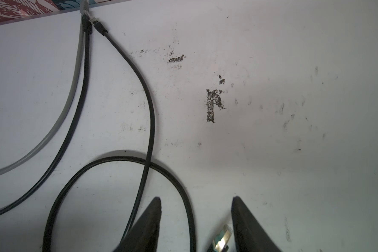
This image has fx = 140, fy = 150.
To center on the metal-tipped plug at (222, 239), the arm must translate right.
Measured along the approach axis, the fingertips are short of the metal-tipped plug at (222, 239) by 2 cm.
